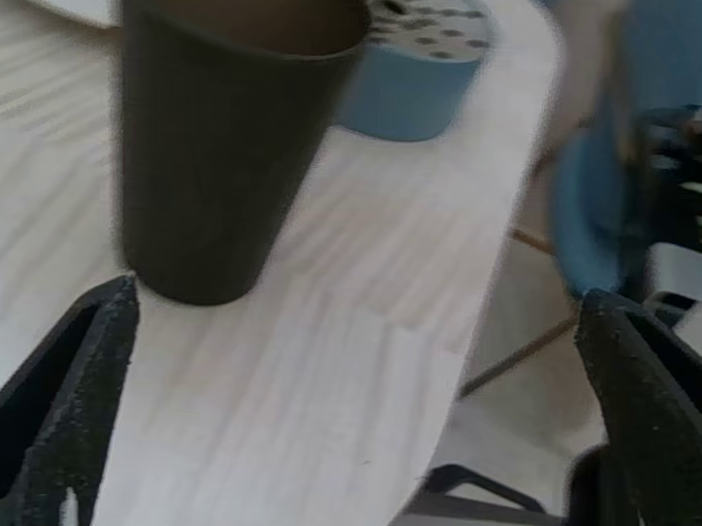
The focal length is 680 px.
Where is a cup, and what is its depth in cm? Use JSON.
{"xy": [244, 14], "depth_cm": 23.6}
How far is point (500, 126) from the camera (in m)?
0.437
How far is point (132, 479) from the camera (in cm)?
22.4
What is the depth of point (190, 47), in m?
0.182
